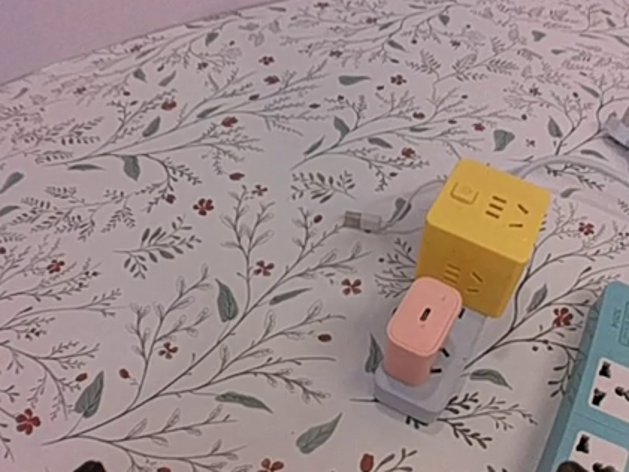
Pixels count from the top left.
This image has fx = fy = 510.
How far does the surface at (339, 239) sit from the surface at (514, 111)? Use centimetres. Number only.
22.9
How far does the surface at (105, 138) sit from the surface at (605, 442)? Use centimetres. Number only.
47.4
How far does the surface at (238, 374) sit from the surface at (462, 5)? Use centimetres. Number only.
54.1
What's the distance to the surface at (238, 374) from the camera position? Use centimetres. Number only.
30.5
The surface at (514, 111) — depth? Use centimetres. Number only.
45.4
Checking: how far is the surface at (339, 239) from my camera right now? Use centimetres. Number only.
36.7
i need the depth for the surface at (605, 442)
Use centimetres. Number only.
23.0
